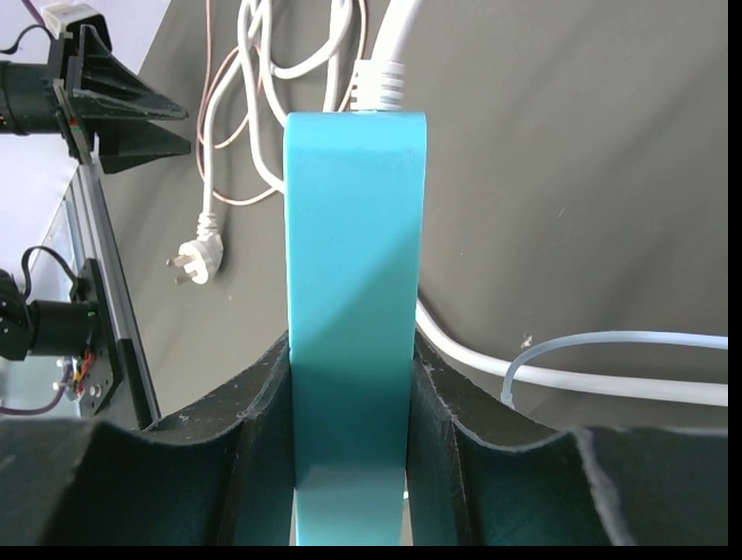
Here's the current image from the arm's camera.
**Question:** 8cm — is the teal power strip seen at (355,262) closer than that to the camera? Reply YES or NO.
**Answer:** NO

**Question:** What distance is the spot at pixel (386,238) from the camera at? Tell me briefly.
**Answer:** Roughly 10cm from the viewpoint.

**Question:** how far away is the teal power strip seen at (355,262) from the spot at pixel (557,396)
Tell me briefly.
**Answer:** I get 13cm.

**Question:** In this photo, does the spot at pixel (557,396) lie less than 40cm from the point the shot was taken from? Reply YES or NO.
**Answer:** YES

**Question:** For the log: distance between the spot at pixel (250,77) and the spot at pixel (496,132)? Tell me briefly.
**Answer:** 23cm

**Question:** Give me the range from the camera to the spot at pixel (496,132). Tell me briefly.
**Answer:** The spot at pixel (496,132) sits about 22cm away.

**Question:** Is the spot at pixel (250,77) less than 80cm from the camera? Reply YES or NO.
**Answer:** YES

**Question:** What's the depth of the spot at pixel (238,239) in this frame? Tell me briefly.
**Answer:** Approximately 36cm.

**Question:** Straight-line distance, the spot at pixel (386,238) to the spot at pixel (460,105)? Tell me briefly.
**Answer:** About 17cm apart.

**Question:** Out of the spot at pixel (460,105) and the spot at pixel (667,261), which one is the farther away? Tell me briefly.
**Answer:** The spot at pixel (460,105) is farther.

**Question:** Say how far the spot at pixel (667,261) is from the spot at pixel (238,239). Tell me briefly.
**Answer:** That's roughly 29cm.

